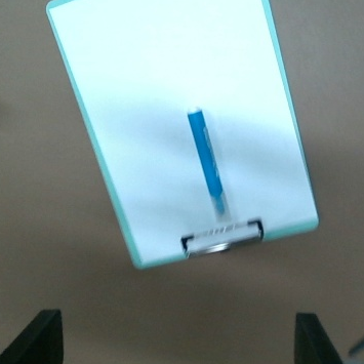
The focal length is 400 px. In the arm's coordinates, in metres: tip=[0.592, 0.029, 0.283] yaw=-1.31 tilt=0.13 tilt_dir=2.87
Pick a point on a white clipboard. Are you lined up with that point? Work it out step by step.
White clipboard: at (156, 54)
Spot straight below the gripper: (212, 177)
Error right in the picture ≈ -0.057 m
Error up in the picture ≈ 0.128 m
Picture right, in the arm's axes = (cos(yaw), sin(yaw)) = (cos(-1.31), sin(-1.31)) = (0.258, -0.966)
Picture up, in the arm's axes = (-sin(yaw), cos(yaw)) = (0.966, 0.258)
Move = error right × picture right + error up × picture up = -0.057 × (0.258, -0.966) + 0.128 × (0.966, 0.258) = (0.109, 0.088) m
New position = tip + move = (0.592, 0.029) + (0.109, 0.088) = (0.701, 0.117) m
Length of the move = √(0.109² + 0.088²) = 0.140 m
Lined up (within 0.02 m)? 0.140 ≥ 0.02, so no
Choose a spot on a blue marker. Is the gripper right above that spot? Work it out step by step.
Blue marker: at (206, 160)
Spot straight below the gripper: (212, 177)
Error right in the picture ≈ -0.006 m
Error up in the picture ≈ 0.018 m
Picture right, in the arm's axes = (cos(yaw), sin(yaw)) = (cos(-1.31), sin(-1.31)) = (0.258, -0.966)
Picture up, in the arm's axes = (-sin(yaw), cos(yaw)) = (0.966, 0.258)
Move = error right × picture right + error up × picture up = -0.006 × (0.258, -0.966) + 0.018 × (0.966, 0.258) = (0.016, 0.010) m
New position = tip + move = (0.592, 0.029) + (0.016, 0.010) = (0.608, 0.039) m
Length of the move = √(0.016² + 0.010²) = 0.019 m
Lined up (within 0.02 m)? 0.019 < 0.02, so yes
